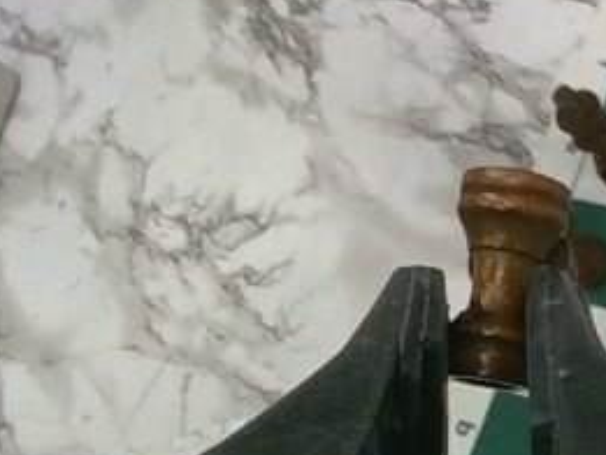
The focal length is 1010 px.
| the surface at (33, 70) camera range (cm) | 62.5 |
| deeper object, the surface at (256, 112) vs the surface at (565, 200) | surface at (256, 112) |
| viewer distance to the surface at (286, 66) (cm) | 49.4 |
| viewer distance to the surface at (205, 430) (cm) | 43.4 |
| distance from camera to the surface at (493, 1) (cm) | 42.9 |
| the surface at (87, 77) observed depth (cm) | 59.0 |
